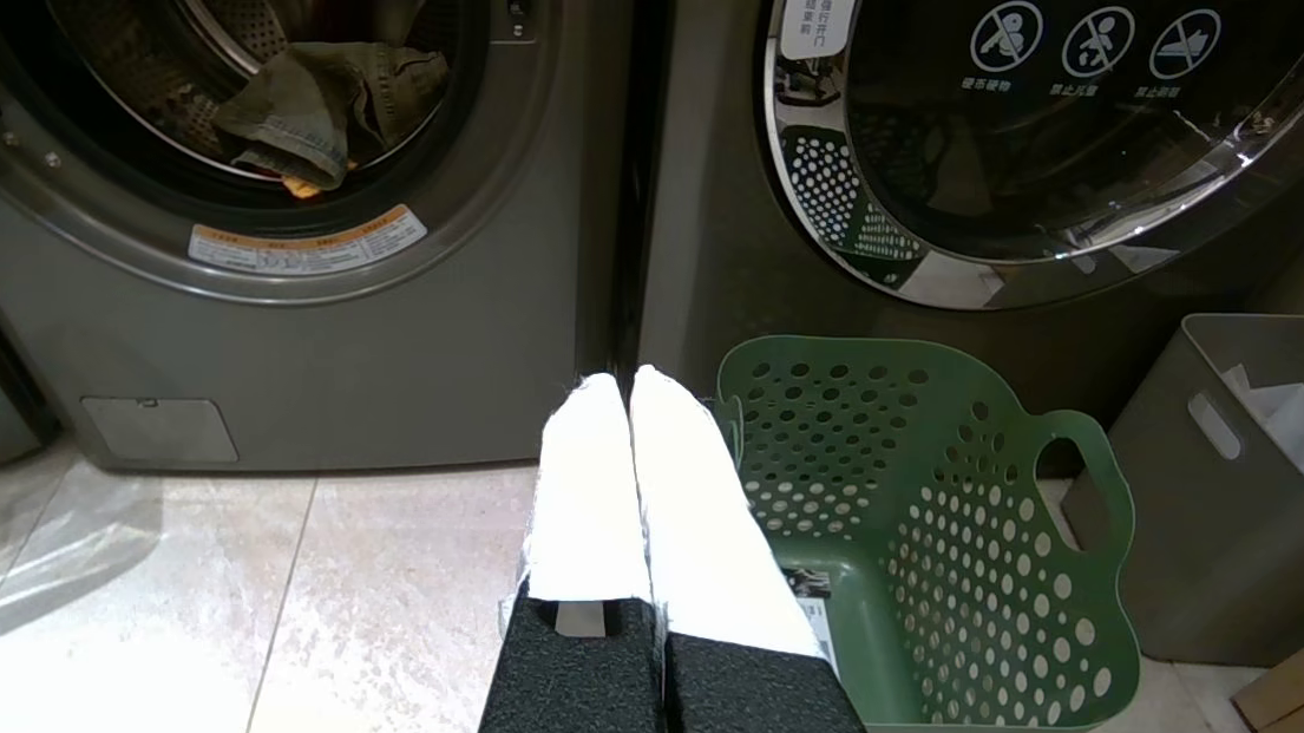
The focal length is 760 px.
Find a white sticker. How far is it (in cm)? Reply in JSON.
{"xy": [338, 252], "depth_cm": 78.3}
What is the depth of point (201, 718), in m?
0.783
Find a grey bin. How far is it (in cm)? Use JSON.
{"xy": [1218, 574], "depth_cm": 73.7}
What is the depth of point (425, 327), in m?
0.835
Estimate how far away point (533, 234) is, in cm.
76.2
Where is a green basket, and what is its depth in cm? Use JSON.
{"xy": [888, 440], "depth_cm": 80.1}
